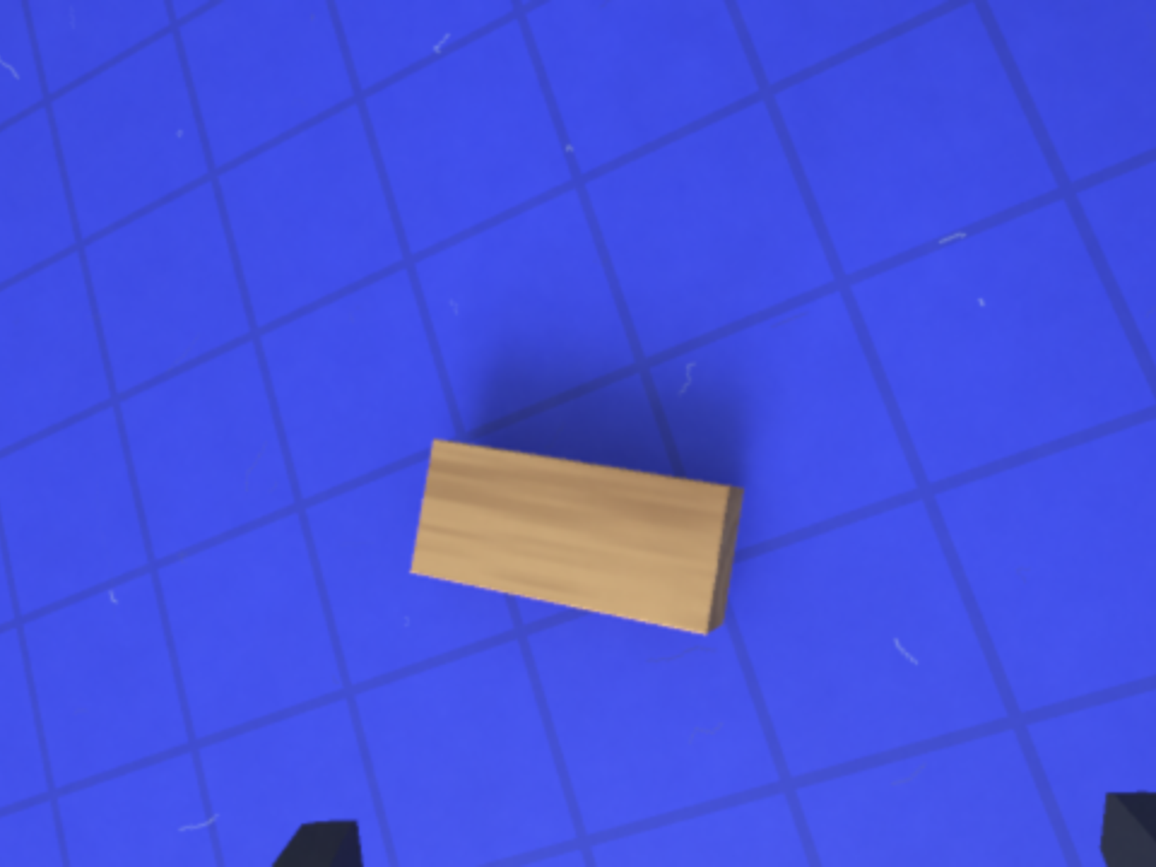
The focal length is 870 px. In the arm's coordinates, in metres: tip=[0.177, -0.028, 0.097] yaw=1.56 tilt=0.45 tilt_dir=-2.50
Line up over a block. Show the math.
Block: pixel (579, 533)
Spot straight below the gripper: (797, 710)
Error right in the picture: about -0.041 m
Error up in the picture: about 0.039 m
Picture right, in the arm's axes = (cos(yaw), sin(yaw)) = (cos(1.56), sin(1.56)) = (0.011, 1.000)
Picture up, in the arm's axes = (-sin(yaw), cos(yaw)) = (-1.000, 0.011)
Move = error right * picture right + error up * picture up = -0.041 * (0.011, 1.000) + 0.039 * (-1.000, 0.011) = (-0.039, -0.041) m
Target = tip + move = (0.177, -0.028) + (-0.039, -0.041) = (0.138, -0.069) m
Distance to move = sqrt((-0.039)^2 + (-0.041)^2) = 0.057 m
Lined up before the move (within 0.02 m)? 0.057 >= 0.02, so no
